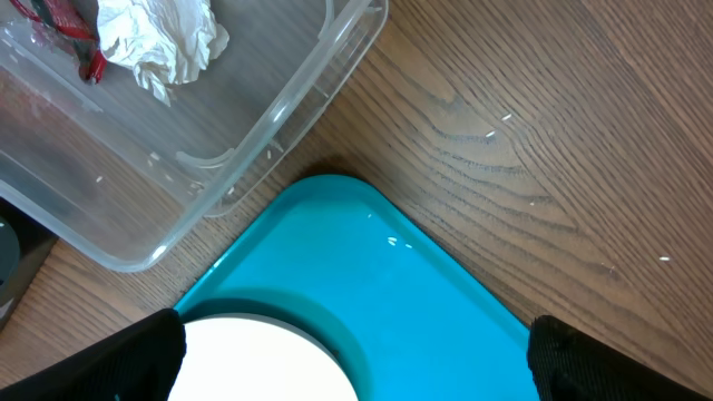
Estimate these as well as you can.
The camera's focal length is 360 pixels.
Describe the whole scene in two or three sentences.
A clear plastic container holding a crumpled white tissue and a red and dark wrapper sits at the upper left of a brown wood-grain surface. Below it is a bright blue tray with a round white object, and small white grain-like bits are scattered around. Two black gripper fingers reach in from the bottom corners.

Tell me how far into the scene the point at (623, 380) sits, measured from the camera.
2.5 in.

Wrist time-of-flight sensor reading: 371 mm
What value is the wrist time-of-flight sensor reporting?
371 mm

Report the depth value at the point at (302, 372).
10.9 in.

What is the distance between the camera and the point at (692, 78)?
9.2 in.

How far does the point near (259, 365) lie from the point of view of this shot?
11.0 in.

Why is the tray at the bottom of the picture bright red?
It isn't red; it's blue.

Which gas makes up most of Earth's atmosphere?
Nitrogen

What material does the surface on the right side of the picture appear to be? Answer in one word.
Wood

